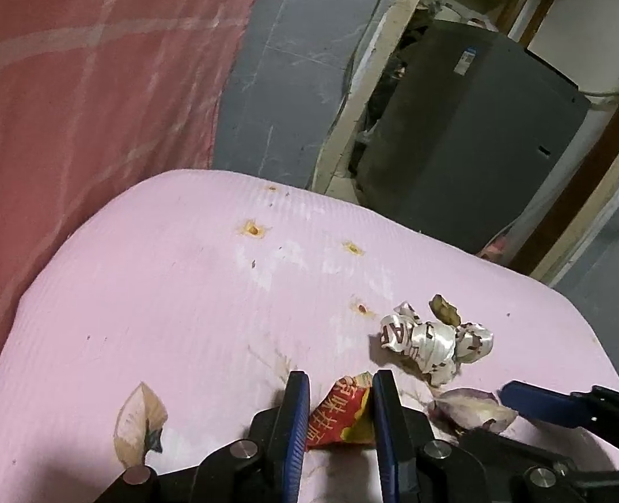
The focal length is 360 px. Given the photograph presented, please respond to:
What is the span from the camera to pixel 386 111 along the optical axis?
4.575 feet

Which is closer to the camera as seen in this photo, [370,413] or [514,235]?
[370,413]

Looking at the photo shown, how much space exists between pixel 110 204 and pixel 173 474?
0.553ft

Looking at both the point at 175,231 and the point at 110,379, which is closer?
the point at 110,379

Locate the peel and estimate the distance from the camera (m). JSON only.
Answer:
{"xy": [473, 408], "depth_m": 0.140}

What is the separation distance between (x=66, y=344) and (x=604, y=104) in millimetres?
1441

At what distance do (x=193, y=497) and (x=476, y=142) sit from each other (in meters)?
1.141

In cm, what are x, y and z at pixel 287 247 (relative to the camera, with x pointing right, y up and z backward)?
(-1.2, 0.2, -19.4)

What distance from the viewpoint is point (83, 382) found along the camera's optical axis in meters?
0.099

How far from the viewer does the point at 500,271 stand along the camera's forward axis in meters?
0.304

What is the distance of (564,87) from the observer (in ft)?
2.788

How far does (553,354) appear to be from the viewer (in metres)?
0.220

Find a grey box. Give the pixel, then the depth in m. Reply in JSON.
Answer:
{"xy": [473, 122], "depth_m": 0.939}

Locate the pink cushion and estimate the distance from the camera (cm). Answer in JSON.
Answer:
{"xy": [150, 306], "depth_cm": 13.5}

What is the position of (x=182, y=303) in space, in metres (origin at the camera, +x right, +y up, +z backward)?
(-0.054, -0.021, -0.142)

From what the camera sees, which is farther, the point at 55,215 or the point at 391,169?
the point at 391,169

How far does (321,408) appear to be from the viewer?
11.3cm

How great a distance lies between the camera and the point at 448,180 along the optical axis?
41.94 inches

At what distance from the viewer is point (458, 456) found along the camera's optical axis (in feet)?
0.217

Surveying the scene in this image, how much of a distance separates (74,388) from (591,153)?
1140 millimetres
